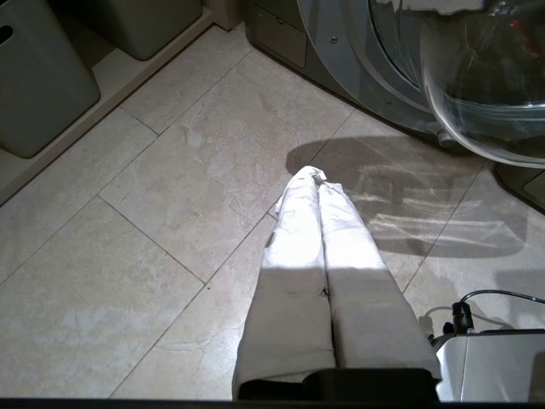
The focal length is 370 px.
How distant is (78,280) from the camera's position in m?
0.785

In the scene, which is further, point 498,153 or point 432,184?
point 432,184

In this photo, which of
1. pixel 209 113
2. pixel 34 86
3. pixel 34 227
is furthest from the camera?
pixel 209 113

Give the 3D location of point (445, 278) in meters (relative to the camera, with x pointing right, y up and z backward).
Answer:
(0.371, -0.158, -0.780)

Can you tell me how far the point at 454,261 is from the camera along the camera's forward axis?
2.610ft

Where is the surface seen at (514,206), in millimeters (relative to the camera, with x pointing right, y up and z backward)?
(565, -5, -843)

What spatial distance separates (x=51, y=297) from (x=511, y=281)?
0.974 metres

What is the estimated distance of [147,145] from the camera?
3.021 feet

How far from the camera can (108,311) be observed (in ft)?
2.495

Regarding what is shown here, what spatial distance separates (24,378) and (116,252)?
11.29 inches

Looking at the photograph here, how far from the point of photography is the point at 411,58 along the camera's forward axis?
1.423ft

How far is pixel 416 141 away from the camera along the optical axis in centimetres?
91.9

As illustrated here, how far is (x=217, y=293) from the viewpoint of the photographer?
774 millimetres

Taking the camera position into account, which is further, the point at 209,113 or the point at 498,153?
the point at 209,113

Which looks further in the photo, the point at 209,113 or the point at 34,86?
the point at 209,113

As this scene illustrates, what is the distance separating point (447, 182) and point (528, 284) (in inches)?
10.98

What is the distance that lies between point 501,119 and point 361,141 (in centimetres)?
47.3

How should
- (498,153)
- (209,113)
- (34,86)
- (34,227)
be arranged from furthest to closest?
(209,113) → (34,227) → (34,86) → (498,153)

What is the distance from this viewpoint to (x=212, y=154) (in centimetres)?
91.1

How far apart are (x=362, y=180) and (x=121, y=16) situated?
665 millimetres

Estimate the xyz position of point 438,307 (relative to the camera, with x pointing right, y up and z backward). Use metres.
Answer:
(0.346, -0.215, -0.755)

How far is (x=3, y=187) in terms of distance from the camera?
82.5 centimetres

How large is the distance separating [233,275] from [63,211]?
418 millimetres
